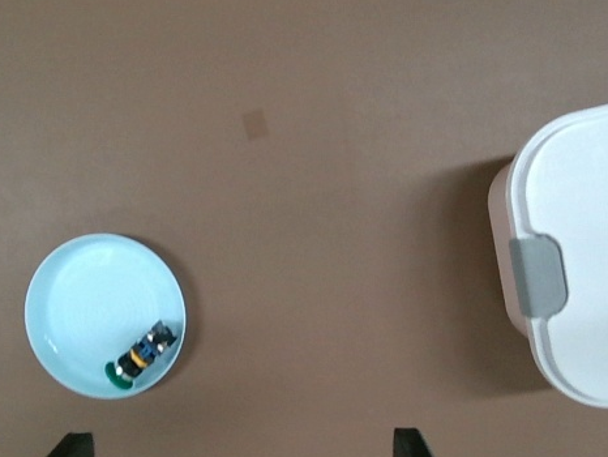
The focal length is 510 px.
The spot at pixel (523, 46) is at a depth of 55 cm.
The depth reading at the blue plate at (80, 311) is 56 cm.
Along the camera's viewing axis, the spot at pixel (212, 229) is 56 cm out.
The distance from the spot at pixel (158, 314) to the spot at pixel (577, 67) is 52 cm.
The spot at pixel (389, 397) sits 56 cm from the camera.
